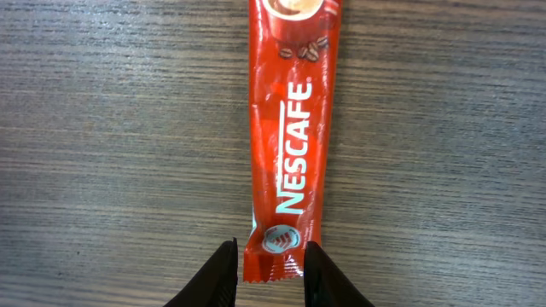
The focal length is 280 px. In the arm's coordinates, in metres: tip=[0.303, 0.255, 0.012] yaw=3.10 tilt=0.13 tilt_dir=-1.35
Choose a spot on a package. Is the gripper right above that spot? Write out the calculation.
Package: at (294, 25)
Where the gripper would land: (270, 249)
Error right in the picture ≈ 0.006 m
Error up in the picture ≈ 0.073 m
Picture right, in the arm's axes = (cos(yaw), sin(yaw)) = (cos(3.10), sin(3.10)) = (-0.999, 0.042)
Picture up, in the arm's axes = (-sin(yaw), cos(yaw)) = (-0.042, -0.999)
Move = error right × picture right + error up × picture up = 0.006 × (-0.999, 0.042) + 0.073 × (-0.042, -0.999) = (-0.009, -0.073) m
New position = tip + move = (0.303, 0.255) + (-0.009, -0.073) = (0.294, 0.182) m
Length of the move = √((-0.009)² + (-0.073)²) = 0.074 m
Lined up (within 0.02 m)? 0.074 ≥ 0.02, so no
